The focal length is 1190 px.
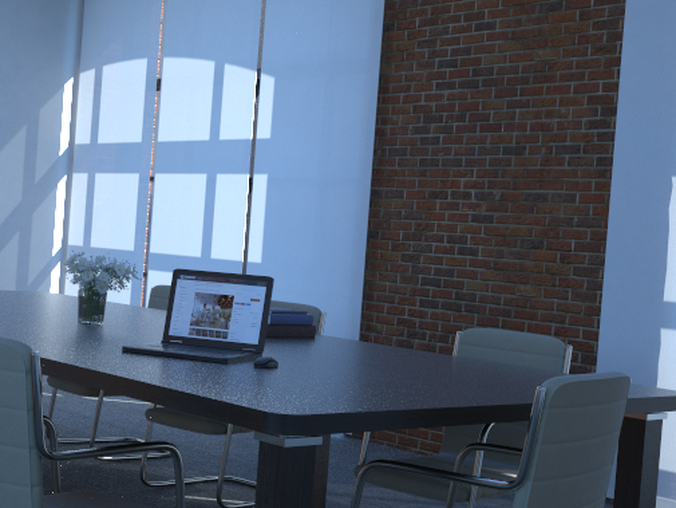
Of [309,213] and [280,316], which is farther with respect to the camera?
[309,213]

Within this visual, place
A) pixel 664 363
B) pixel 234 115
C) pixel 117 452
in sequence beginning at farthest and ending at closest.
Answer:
pixel 234 115 > pixel 664 363 > pixel 117 452

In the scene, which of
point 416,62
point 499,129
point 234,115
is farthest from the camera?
point 234,115

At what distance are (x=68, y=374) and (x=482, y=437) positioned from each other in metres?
1.53

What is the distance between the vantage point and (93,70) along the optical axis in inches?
399

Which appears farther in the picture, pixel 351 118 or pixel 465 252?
pixel 351 118

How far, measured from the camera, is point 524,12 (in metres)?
6.76

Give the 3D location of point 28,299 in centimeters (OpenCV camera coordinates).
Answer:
(-166, 24, 637)

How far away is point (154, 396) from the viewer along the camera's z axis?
3.12 metres

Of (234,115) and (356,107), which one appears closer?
(356,107)

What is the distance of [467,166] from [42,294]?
2612mm

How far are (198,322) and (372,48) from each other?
3821mm

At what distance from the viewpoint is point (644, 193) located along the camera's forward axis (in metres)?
6.01

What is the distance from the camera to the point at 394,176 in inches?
294

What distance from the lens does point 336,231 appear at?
773 cm

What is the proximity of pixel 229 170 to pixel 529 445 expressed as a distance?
591cm

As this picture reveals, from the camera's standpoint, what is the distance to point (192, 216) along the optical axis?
8.94m

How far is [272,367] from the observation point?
3.77m

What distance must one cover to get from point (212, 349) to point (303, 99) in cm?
422

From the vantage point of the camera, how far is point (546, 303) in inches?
257

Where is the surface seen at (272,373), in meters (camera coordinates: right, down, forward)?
(-0.20, 0.36, 3.62)

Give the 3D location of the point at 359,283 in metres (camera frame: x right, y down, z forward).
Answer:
(0.14, 0.19, 7.54)

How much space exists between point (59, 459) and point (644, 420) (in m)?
1.93
